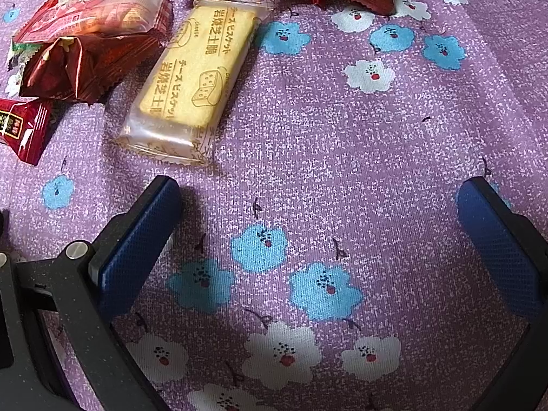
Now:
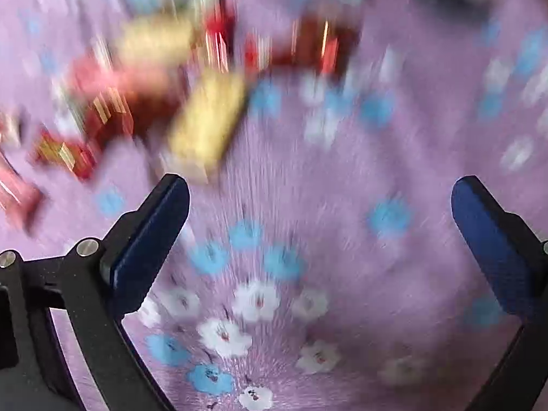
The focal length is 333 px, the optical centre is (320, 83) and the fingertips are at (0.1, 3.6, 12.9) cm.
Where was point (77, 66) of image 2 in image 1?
[37, 15]
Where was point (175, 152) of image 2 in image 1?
[148, 118]
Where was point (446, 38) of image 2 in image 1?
out of view
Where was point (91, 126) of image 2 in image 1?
[40, 85]
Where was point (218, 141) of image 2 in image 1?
[213, 102]
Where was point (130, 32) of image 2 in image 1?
out of view
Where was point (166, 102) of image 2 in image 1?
[141, 51]
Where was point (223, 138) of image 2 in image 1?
[220, 98]
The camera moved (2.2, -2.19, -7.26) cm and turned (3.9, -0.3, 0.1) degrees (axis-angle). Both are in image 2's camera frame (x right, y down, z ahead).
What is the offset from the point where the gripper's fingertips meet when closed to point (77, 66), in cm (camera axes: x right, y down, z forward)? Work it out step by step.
In image 1: (37, 15)
Lens distortion: too large to triangulate
Depth ~ 24.7 cm
Right of the camera ~ -22.4 cm
Down from the camera ~ -1.5 cm
From the fingertips = (right, down, depth) - fingertips = (-22.4, -1.5, 24.7) - (0.1, 3.6, 12.9) = (-22.5, -5.1, 11.8) cm
If I closed now, would that point be between the fingertips? no
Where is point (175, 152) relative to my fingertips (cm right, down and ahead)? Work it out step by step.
In image 1: (148, 118)
Lens distortion: large, but it mostly cancels out here
With the camera's turn undone = (148, 118) rotated by (-3.9, 0.3, -0.1) degrees = (149, 141)
Shift in x = 149 - 175 = -26 px
Pixels from centre = 149 - 320 = -171 px
Depth = (focal length * move right - pixels from centre * move ahead) / shift = (333 * 2.2 - (-171) * (-7.26)) / (-26) = (732.6 - 1241.46) / (-26) = -508.86 / (-26) = 19.6 cm
Right of the camera ~ -9.3 cm
Down from the camera ~ 4.4 cm
From the fingertips = (right, down, depth) - fingertips = (-9.3, 4.4, 19.6) - (0.1, 3.6, 12.9) = (-9.4, 0.8, 6.7) cm
If I closed now, would that point be between the fingertips? no
